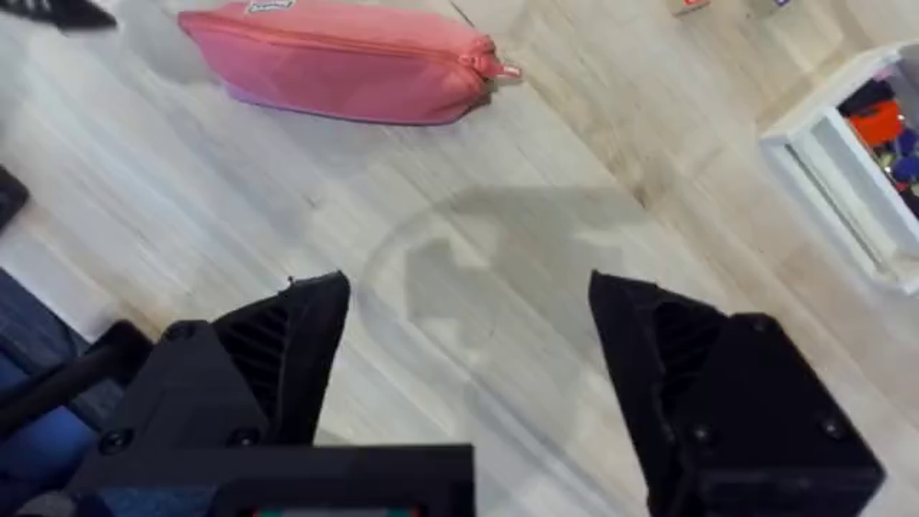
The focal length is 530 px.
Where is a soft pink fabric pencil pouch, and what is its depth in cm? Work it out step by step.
Location: (371, 63)
Edge pixels: (200, 46), (498, 76)
Size in pixels = sqrt((498 - 200)**2 + (76 - 46)**2) = 300 px
Physical size ~ 21.7 cm
Distance = focal length * physical size / size in pixels = 530 * 21.7 / 300 = 38.3 cm
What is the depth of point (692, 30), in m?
0.457
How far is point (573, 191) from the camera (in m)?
0.475
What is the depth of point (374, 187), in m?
0.470
